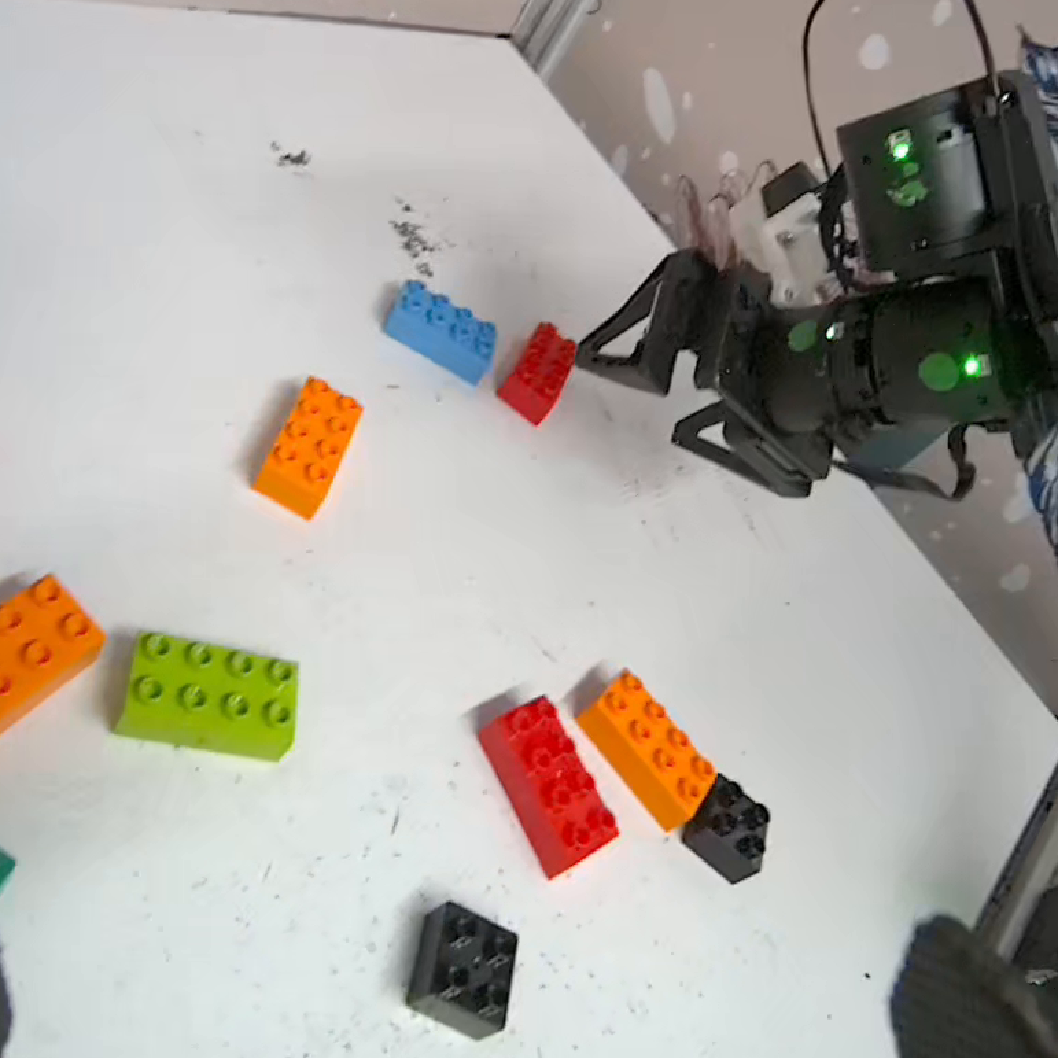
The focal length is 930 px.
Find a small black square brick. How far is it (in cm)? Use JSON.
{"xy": [468, 954], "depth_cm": 33.5}
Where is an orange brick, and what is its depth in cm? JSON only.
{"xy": [29, 645], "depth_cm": 31.9}
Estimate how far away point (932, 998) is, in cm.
8.9
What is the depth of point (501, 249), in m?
0.658
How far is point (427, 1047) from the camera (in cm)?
32.9
